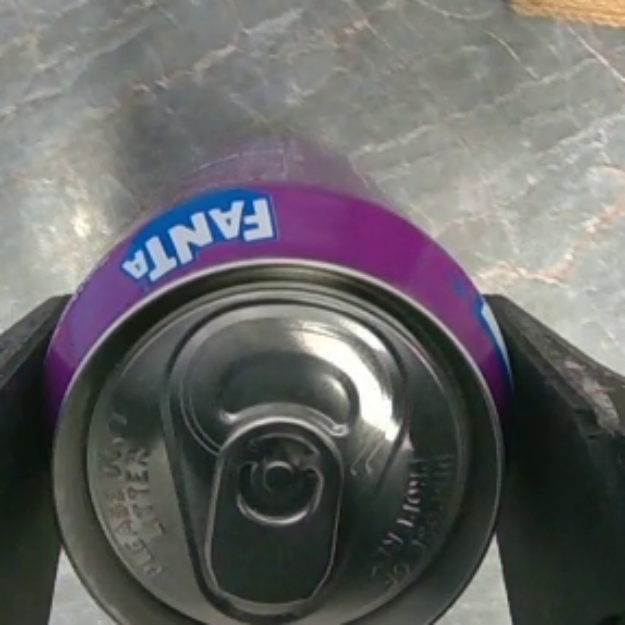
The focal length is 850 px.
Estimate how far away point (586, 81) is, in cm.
23.7
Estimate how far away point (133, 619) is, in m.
0.105
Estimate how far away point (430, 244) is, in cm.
11.1
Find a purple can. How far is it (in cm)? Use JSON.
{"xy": [277, 371], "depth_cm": 10.0}
